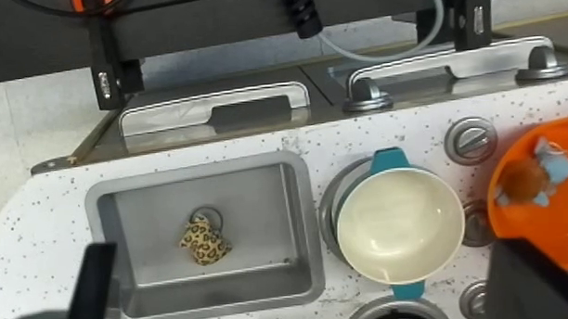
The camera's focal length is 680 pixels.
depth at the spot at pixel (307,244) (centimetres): 79.2
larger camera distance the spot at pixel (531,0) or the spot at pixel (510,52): spot at pixel (531,0)
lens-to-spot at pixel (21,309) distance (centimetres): 82.0
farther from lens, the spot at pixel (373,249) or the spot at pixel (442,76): spot at pixel (442,76)
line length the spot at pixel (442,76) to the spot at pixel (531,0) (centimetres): 54.7
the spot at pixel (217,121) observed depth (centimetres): 86.5
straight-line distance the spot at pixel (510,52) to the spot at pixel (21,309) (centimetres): 66.2
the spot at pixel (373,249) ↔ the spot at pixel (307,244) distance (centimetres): 8.4
